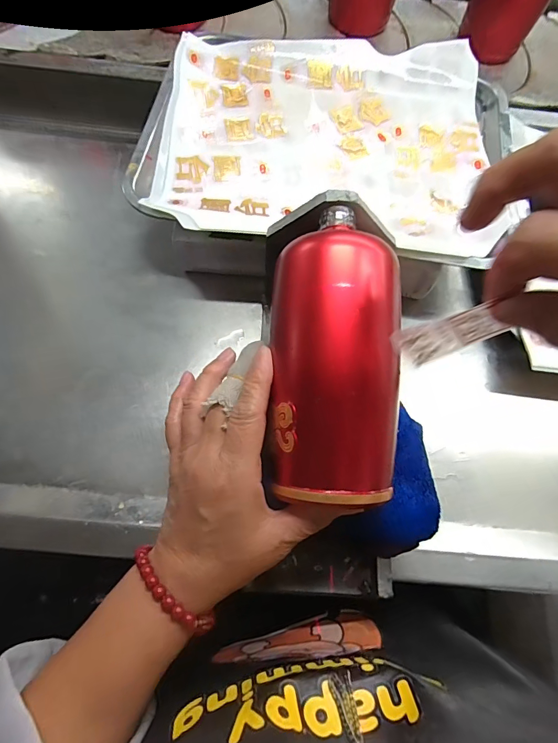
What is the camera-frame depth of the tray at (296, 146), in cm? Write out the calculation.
Edge pixels: (132, 156), (526, 209)
Real span across the line of sight ≈ 38.6 cm
Apparent span = √((526 - 132)² + (209 - 156)²) = 398 px
Focal length ≈ 400 px
Depth = focal length · real span / apparent span = 400 · 38.6 / 398 = 38.8 cm
